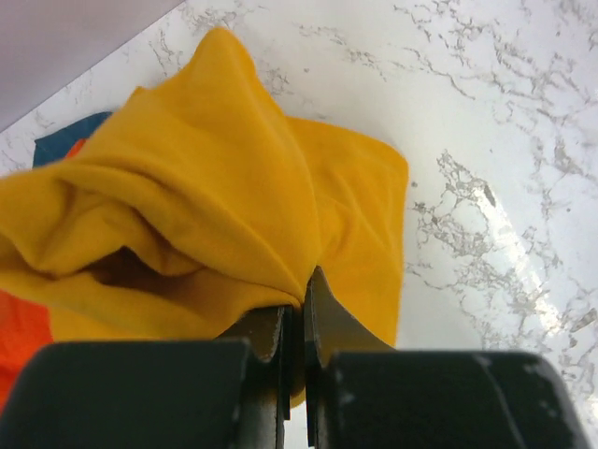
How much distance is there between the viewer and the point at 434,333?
325 millimetres

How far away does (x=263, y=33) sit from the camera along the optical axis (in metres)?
0.30

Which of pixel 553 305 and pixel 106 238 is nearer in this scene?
pixel 106 238

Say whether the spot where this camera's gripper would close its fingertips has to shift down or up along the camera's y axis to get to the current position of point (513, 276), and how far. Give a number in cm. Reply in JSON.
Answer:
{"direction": "down", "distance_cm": 2.5}

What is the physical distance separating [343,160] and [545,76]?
0.584ft

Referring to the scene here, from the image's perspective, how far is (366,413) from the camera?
30mm

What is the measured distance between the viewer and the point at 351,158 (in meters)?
0.26

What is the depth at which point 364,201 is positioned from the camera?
0.26 m

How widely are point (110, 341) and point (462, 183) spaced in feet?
1.02

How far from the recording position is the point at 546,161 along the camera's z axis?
0.29 meters

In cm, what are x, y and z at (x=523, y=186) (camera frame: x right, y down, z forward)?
(18.0, -3.2, 29.8)

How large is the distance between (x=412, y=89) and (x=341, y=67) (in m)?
0.06

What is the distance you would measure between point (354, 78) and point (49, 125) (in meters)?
0.28

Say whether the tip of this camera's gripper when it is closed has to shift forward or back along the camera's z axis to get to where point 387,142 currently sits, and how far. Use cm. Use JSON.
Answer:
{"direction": "forward", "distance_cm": 15.5}

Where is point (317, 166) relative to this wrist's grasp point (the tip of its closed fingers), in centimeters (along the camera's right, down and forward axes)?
(1.1, -6.0, 10.6)

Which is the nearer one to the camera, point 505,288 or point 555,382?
point 555,382

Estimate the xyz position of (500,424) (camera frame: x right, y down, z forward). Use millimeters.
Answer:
(16, 16, 30)

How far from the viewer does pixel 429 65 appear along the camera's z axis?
29.3 cm

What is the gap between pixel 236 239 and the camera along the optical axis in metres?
0.11

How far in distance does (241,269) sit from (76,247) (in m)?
0.05

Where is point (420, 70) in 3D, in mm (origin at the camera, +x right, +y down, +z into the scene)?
(94, -125, 294)

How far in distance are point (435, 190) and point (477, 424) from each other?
29.7 cm

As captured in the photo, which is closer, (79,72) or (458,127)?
(458,127)

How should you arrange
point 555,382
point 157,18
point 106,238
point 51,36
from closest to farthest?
1. point 555,382
2. point 106,238
3. point 51,36
4. point 157,18

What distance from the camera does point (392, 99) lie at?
29.9 cm

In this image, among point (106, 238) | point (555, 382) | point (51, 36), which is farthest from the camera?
point (51, 36)

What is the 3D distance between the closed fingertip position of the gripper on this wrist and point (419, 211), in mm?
192
